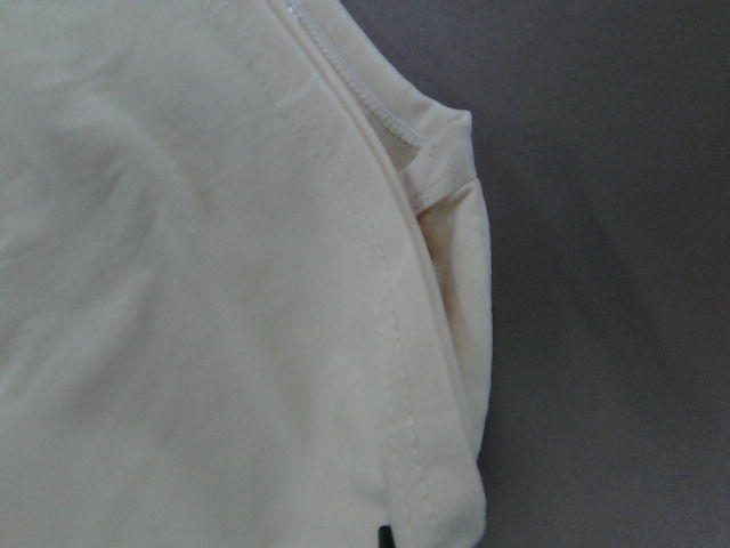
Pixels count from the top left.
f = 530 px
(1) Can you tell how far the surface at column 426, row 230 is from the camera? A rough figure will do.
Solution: 0.18 metres
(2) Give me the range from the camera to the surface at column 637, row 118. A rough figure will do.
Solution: 0.18 metres
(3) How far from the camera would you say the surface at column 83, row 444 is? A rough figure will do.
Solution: 0.19 metres
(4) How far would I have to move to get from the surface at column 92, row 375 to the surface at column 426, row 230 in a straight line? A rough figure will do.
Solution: 0.13 metres
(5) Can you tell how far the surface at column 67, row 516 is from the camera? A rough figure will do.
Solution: 0.19 metres
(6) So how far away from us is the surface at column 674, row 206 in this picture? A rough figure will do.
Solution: 0.18 metres
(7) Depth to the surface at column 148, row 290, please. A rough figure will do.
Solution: 0.20 metres
